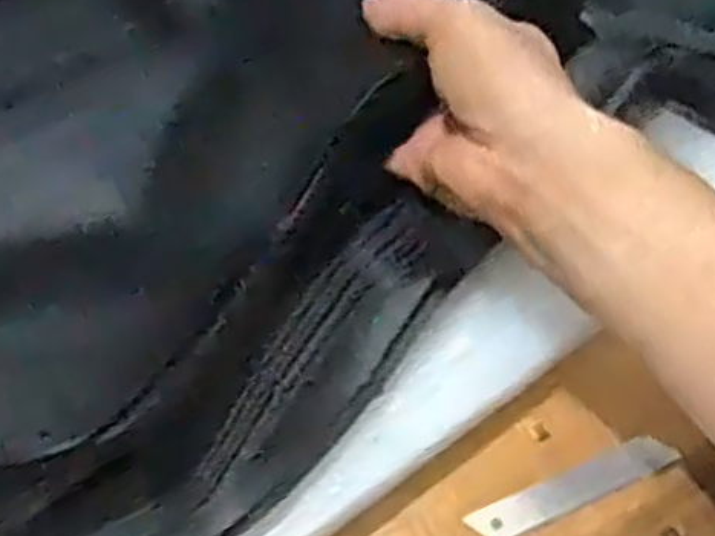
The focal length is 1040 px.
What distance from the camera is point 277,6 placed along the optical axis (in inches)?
19.08

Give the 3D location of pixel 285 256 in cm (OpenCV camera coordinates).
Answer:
(-3.0, -0.5, 43.3)

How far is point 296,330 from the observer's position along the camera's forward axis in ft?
1.42

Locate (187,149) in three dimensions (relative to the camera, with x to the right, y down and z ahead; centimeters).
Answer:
(-7.5, -5.3, 45.9)

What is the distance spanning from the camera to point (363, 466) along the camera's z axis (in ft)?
1.43

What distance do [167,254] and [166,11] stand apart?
12.6cm

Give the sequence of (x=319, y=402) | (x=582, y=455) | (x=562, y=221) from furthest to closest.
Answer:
(x=582, y=455), (x=319, y=402), (x=562, y=221)

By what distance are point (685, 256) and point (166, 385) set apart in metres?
0.20

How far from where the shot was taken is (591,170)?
0.38 metres

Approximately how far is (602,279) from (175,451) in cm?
17.9

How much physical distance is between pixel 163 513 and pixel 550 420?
0.614ft

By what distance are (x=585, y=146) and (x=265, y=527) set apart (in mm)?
197

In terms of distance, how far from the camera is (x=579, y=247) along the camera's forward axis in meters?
0.39

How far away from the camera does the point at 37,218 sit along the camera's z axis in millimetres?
445

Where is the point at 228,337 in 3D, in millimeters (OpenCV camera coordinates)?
(-53, 29, 423)

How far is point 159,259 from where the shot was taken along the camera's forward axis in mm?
435

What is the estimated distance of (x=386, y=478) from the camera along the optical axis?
1.434ft

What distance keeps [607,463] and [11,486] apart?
0.26 meters

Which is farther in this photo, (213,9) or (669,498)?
(213,9)

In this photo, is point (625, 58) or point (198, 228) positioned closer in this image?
point (198, 228)

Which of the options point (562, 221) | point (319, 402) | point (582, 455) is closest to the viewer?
point (562, 221)

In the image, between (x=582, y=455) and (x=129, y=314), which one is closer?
(x=129, y=314)

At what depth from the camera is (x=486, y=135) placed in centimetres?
40.0
